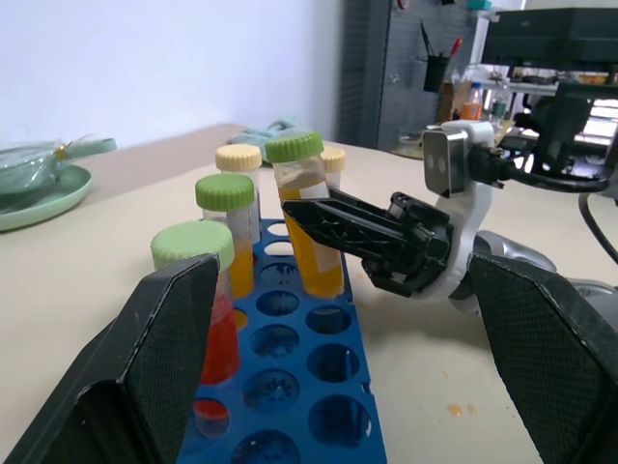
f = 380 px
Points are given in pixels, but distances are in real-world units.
[INFO] the spot at (191, 362) to the spot at (459, 415) dist: 19 cm
[INFO] the spot at (575, 308) vs the spot at (266, 333) farther: The spot at (266, 333)
[INFO] distance from the spot at (575, 308) to the spot at (375, 344): 21 cm
[INFO] measured depth of the spot at (375, 344): 27 cm
[INFO] the spot at (61, 159) depth: 45 cm
[INFO] distant one of the spot at (459, 415), the spot at (191, 362): The spot at (459, 415)
[INFO] the spot at (361, 248) distance to camera: 23 cm
[INFO] Distance (the spot at (61, 159), the spot at (266, 333)): 38 cm
